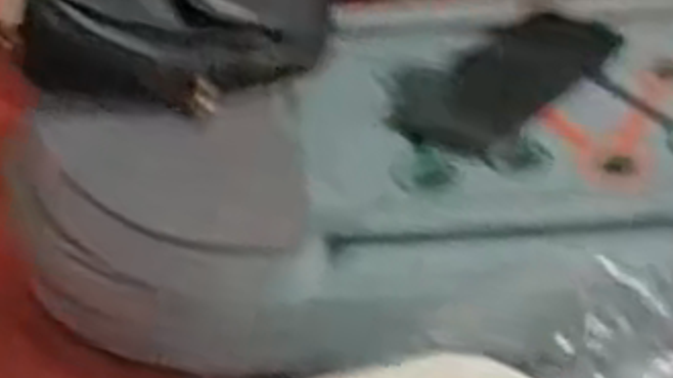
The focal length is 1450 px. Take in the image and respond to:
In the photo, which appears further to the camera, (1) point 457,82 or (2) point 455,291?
(1) point 457,82

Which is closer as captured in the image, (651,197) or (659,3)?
(651,197)

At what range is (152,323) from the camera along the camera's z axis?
0.751 meters

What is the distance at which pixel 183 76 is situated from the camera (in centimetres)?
78.4

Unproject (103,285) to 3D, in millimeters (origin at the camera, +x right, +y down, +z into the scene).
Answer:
(-122, 51, 756)

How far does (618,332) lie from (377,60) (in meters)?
0.227

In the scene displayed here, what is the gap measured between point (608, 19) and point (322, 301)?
0.313 meters

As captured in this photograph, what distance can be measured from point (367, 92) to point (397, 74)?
0.087 ft

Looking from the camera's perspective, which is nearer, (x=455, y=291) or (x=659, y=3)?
(x=455, y=291)

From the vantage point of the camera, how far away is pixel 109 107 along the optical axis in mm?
778

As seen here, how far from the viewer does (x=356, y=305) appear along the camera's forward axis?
749mm

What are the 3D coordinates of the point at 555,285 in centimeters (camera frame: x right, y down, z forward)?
(11.3, 5.0, 77.2)

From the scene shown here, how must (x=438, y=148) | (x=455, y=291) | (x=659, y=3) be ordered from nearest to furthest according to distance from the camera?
(x=455, y=291), (x=438, y=148), (x=659, y=3)

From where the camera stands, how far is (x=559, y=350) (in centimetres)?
76.1

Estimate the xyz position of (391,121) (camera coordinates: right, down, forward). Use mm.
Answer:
(32, -40, 853)

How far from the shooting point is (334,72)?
868 millimetres

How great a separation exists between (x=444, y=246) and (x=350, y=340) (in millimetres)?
72

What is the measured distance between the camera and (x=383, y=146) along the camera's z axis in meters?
0.838

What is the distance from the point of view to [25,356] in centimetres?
80.4

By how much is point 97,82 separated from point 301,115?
12.8cm

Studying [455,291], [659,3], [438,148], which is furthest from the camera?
[659,3]

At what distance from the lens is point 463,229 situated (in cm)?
78.6

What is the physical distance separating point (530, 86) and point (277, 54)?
0.161m
